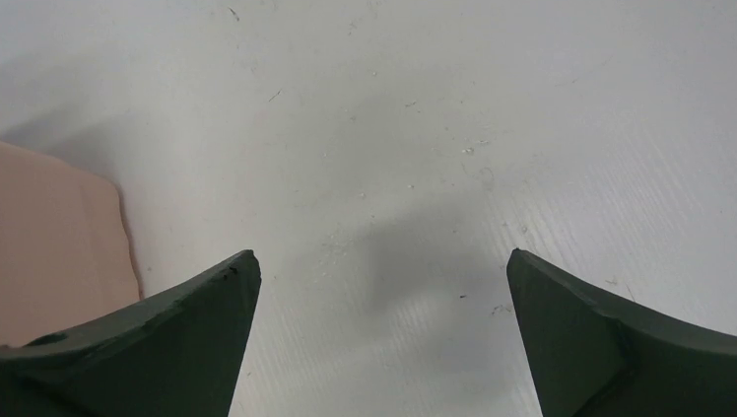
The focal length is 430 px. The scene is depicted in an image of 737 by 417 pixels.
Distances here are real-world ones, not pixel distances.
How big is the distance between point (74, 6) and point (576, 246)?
0.40 metres

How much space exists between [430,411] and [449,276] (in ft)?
0.26

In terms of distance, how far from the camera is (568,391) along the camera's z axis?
0.10 metres

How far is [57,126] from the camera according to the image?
0.32m

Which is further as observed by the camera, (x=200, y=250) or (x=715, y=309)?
(x=200, y=250)

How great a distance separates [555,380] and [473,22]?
0.22 metres

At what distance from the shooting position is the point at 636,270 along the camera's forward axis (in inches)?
8.74

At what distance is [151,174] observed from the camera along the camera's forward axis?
300mm

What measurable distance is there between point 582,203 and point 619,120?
0.168ft

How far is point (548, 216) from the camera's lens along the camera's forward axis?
236 mm

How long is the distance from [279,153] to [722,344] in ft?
0.82

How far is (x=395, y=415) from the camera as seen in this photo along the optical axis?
0.25 m

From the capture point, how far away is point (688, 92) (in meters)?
0.23

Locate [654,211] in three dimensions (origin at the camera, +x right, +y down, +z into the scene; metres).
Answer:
(0.156, 0.002, 0.223)

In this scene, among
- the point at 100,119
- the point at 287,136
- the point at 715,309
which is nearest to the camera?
the point at 715,309

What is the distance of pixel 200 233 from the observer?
0.29 meters

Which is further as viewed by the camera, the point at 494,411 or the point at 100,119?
the point at 100,119

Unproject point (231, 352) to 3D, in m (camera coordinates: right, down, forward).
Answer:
(-0.040, 0.042, 0.124)

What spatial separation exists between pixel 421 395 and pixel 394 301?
5.6 centimetres

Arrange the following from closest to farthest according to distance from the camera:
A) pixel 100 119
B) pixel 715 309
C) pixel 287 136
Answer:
pixel 715 309 → pixel 287 136 → pixel 100 119

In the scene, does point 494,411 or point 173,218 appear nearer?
point 494,411

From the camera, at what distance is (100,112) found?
316 millimetres

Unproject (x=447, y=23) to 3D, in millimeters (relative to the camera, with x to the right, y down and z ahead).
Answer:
(49, -115, 262)
